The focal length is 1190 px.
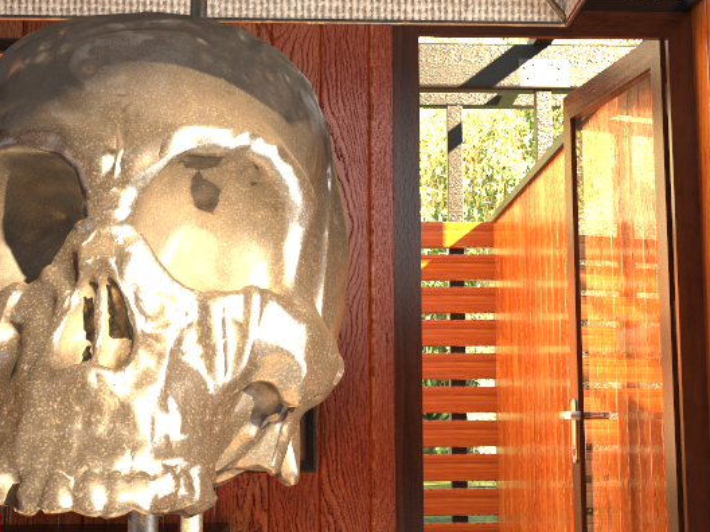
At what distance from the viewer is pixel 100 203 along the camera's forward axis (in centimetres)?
29

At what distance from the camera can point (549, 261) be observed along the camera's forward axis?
473 centimetres

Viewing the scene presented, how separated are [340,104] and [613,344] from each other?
103 cm

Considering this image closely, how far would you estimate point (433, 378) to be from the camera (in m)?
6.06

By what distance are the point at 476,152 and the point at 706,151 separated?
7.72 meters

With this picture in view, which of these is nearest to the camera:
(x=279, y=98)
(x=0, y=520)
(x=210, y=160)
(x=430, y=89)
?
(x=210, y=160)

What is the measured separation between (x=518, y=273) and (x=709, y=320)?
8.61 feet

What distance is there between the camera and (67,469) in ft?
0.86

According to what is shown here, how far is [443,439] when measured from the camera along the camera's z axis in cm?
602

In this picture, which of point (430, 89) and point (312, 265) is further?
point (430, 89)

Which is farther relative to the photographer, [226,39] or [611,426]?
[611,426]

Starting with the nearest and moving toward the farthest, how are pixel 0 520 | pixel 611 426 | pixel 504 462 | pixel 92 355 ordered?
1. pixel 92 355
2. pixel 0 520
3. pixel 611 426
4. pixel 504 462

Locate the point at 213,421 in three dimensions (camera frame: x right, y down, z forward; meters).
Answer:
(-0.03, 0.04, 0.29)

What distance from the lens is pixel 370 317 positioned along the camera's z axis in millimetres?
2839

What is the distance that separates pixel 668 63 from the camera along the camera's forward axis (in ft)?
9.63

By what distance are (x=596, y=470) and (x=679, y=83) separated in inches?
44.2

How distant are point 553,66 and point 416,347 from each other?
276 cm

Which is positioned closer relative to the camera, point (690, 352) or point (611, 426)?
point (690, 352)

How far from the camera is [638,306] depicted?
10.3ft

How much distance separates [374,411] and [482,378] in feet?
10.9

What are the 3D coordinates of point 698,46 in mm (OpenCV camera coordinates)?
(841, -538, 2899)

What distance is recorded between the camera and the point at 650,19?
9.67 feet

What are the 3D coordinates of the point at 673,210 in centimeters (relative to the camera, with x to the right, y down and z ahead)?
(78, -14, 290)
